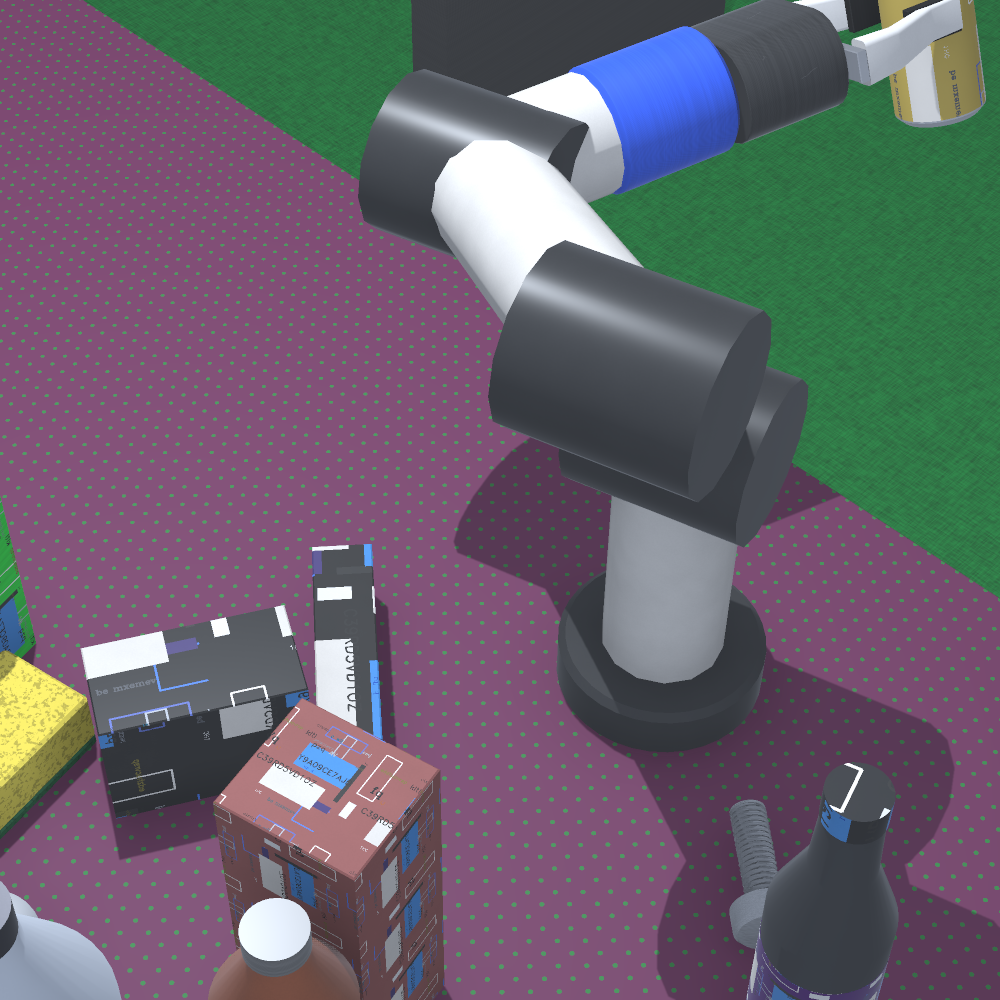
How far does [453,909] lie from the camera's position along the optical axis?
1.113m

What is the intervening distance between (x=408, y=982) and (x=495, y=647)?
0.838 feet

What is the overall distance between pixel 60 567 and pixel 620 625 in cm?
35.0

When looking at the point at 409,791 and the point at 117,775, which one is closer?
the point at 409,791

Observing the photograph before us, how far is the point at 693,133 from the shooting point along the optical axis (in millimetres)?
1141

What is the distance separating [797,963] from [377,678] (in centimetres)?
31.1

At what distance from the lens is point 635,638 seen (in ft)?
3.776

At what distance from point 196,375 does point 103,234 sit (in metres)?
0.160

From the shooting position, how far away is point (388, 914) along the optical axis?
960 millimetres

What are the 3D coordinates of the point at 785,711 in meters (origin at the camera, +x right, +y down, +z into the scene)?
(0.162, 0.120, 1.202)

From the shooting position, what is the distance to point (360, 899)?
3.016ft

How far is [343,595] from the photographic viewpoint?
3.921 feet

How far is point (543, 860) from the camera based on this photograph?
113.4 centimetres

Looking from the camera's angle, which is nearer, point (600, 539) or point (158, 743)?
point (158, 743)

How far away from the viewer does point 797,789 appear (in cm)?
116.7

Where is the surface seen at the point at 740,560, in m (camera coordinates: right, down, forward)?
(0.145, 0.036, 1.278)

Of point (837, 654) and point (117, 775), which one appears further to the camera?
point (837, 654)
